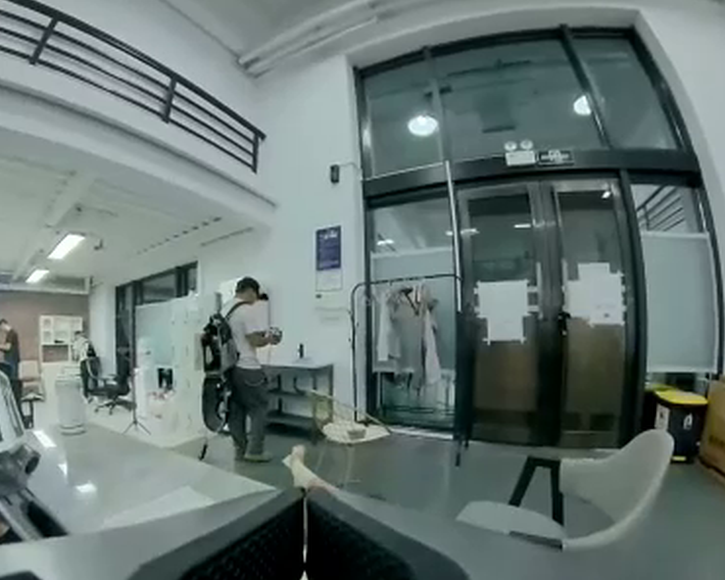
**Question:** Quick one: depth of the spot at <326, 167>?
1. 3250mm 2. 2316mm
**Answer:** 1.

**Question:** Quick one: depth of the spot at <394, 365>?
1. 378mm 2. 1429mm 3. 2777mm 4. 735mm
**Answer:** 3.

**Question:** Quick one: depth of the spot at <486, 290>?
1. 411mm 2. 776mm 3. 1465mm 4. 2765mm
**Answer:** 4.

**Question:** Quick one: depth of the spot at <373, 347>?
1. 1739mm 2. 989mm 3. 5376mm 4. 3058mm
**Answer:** 4.

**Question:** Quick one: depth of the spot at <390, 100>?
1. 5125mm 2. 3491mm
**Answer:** 2.

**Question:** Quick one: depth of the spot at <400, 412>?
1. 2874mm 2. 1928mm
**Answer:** 1.

